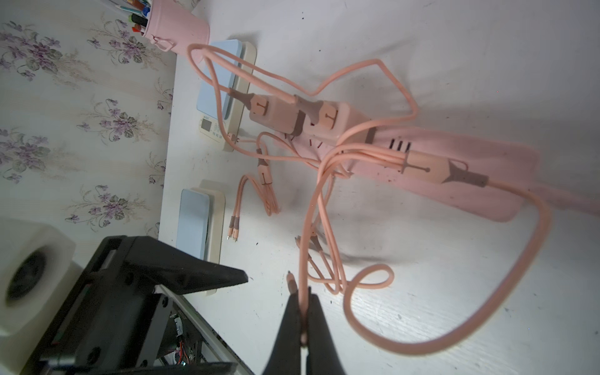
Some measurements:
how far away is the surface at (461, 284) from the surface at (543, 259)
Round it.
0.05m
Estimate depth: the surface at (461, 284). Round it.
0.15m
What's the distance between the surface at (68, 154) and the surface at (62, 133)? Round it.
0.05m
